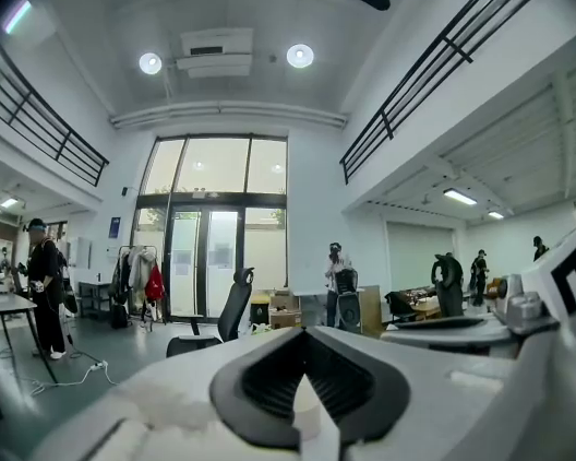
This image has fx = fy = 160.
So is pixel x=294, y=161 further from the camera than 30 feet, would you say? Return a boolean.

False

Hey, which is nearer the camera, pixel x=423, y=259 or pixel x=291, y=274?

Pixel x=291, y=274

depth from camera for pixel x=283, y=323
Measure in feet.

7.3 feet

